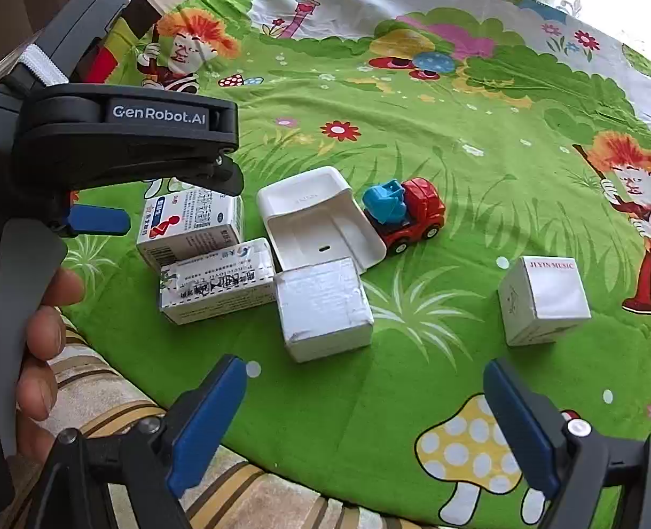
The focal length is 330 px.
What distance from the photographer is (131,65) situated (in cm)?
31.7

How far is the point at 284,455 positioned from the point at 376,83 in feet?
1.270

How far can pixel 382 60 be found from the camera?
38.0 cm

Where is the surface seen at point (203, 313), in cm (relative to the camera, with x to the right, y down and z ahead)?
(-7.6, 3.0, 19.2)

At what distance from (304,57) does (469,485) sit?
495mm

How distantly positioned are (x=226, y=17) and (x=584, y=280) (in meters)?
0.554

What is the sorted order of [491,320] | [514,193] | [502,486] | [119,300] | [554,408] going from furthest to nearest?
[514,193] → [119,300] → [491,320] → [502,486] → [554,408]

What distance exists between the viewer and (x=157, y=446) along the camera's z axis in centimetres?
6.6

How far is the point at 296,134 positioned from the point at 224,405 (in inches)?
10.31

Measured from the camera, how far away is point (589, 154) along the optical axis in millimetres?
268

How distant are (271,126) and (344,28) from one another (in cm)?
24.6

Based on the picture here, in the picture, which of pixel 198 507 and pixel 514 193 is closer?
pixel 198 507

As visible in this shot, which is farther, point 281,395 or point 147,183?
point 147,183

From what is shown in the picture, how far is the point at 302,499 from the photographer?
12.6 centimetres

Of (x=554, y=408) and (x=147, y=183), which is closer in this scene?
(x=554, y=408)

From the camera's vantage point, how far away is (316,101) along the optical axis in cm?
32.9

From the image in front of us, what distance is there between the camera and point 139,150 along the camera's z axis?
0.333 ft

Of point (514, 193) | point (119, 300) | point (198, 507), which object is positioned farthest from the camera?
point (514, 193)

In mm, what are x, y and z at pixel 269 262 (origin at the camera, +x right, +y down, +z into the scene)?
(-33, -1, 191)

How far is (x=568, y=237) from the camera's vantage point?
0.212m

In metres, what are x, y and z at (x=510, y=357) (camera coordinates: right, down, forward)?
(0.110, 0.057, 0.170)

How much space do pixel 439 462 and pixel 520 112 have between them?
373 millimetres

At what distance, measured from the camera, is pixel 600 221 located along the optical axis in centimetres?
22.0
